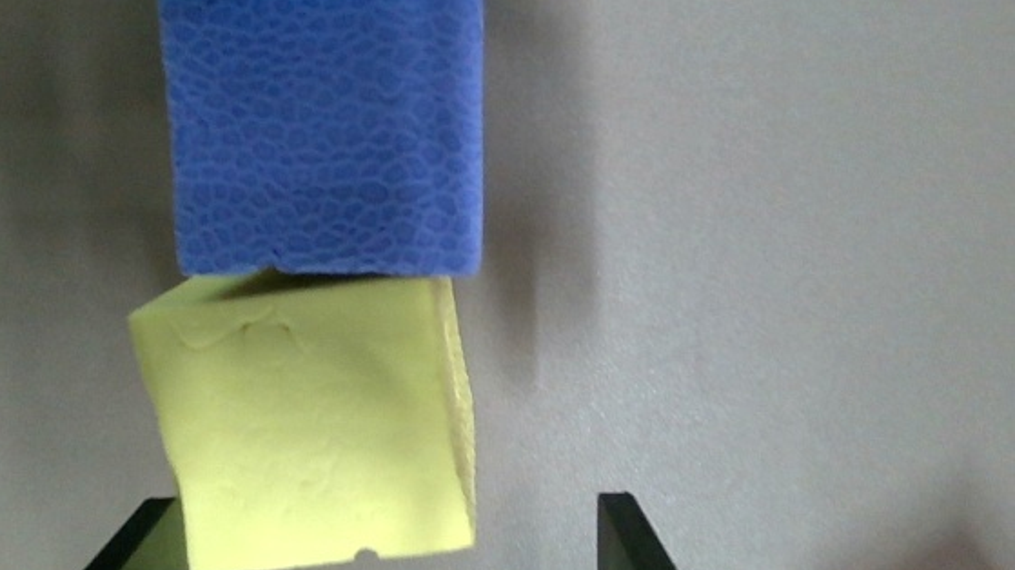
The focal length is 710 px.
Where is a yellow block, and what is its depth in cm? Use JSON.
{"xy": [311, 398], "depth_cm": 13.9}
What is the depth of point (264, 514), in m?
0.143
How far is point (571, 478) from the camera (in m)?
0.205
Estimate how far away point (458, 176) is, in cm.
13.4
